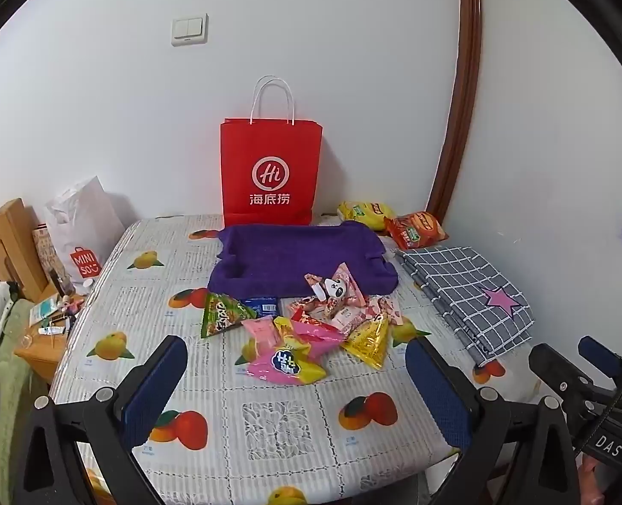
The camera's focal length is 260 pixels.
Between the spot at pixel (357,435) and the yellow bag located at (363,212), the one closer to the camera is the spot at pixel (357,435).
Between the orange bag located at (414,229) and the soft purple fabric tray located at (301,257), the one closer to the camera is the soft purple fabric tray.
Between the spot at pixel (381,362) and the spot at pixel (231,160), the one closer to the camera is the spot at pixel (381,362).
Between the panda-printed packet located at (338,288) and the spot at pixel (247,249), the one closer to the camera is the panda-printed packet located at (338,288).
